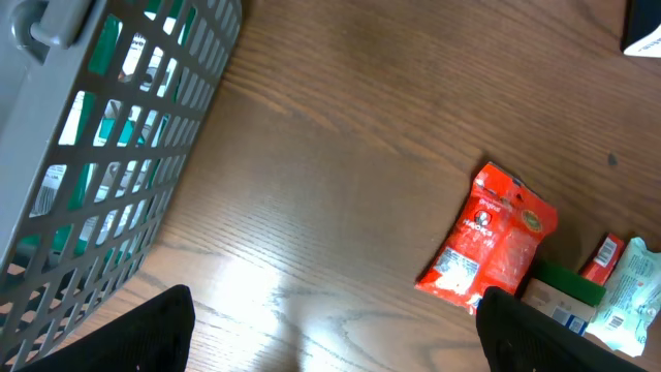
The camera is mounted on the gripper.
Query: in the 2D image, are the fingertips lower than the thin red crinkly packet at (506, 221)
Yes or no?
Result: Yes
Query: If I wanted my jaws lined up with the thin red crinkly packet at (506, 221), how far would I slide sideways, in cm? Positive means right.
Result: +19.4
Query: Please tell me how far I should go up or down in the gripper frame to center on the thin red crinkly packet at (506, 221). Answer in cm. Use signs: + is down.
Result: +12.7
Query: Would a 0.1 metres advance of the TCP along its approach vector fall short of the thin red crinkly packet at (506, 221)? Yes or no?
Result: Yes
